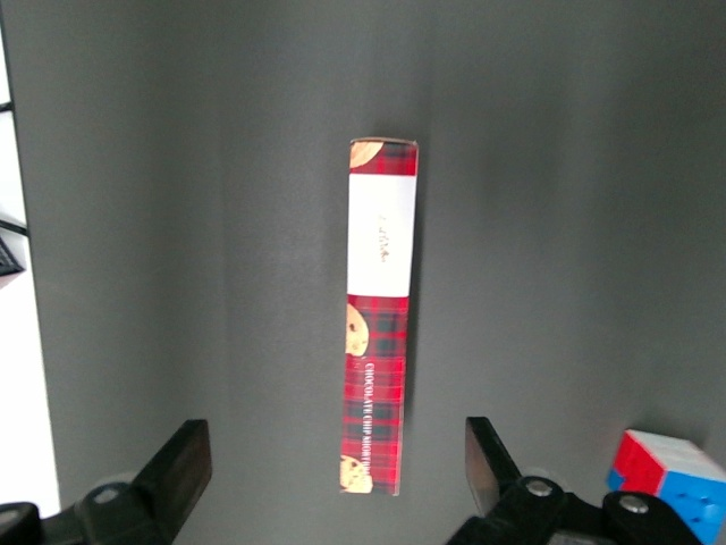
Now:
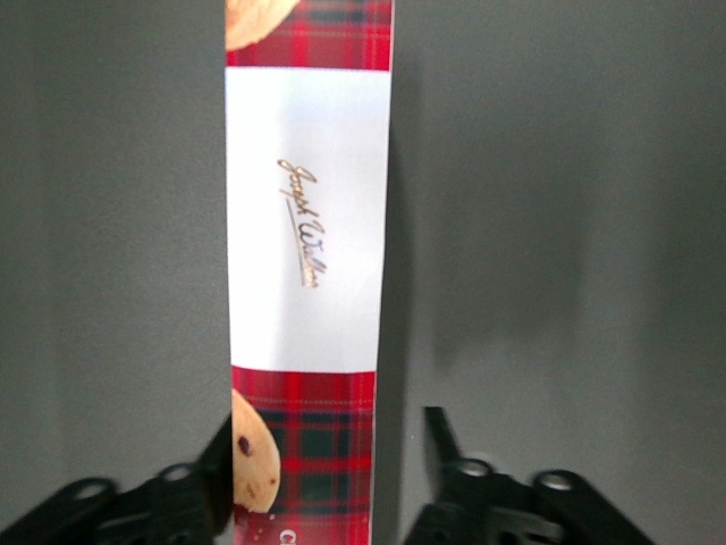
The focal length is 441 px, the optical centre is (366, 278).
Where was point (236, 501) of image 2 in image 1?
[347, 352]
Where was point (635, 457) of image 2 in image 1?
[543, 358]
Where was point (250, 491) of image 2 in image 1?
[354, 346]
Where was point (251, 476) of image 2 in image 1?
[355, 340]
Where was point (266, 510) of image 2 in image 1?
[361, 354]
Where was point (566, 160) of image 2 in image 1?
[506, 195]
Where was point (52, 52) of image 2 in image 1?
[230, 135]
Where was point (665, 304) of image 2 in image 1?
[560, 274]
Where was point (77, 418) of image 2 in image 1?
[234, 333]
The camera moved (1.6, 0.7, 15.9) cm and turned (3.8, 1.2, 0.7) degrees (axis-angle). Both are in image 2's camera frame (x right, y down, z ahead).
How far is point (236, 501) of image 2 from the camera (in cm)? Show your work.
Same point in image 1: (347, 352)
Lens distortion: small
Corrected for the turn = (347, 352) rotated by (-3.8, -1.2, -0.7) degrees = (339, 383)
Disparity in y = 383 - 501 = -118 px
Pixels from centre = 383 - 278 = 105 px
Depth = (focal length * move down - pixels from centre * move ahead) / disparity = (441 * 0.7 - 105 * 15.9) / (-118) = (308.7 - 1669.5) / (-118) = -1360.8 / (-118) = 11.5 cm
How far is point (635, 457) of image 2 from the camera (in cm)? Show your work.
Same point in image 1: (543, 358)
Lens distortion: small
Corrected for the turn = (543, 358) rotated by (-3.8, -1.2, -0.7) degrees = (536, 386)
Disparity in x = 536 - 635 = -99 px
Pixels from centre = 536 - 366 = 170 px
Depth = (focal length * move right - pixels from centre * move ahead) / disparity = (441 * 1.6 - 170 * 15.9) / (-99) = (705.6 - 2703) / (-99) = -1997.4 / (-99) = 20.2 cm
